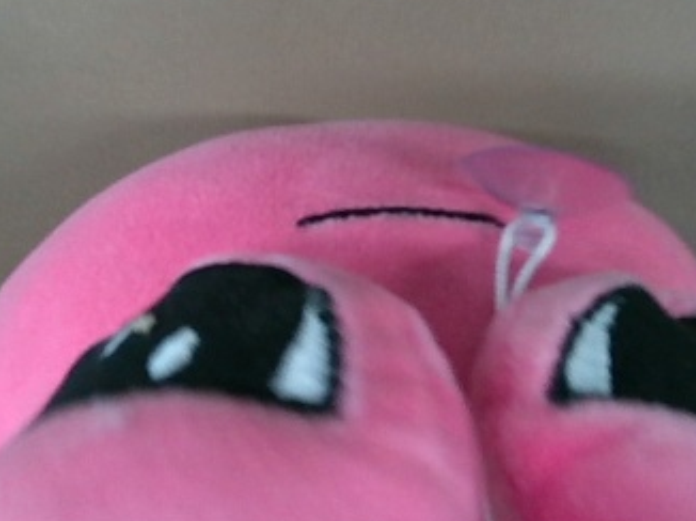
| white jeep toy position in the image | white jeep toy not visible |
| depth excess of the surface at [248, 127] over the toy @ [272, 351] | 0.123 m |
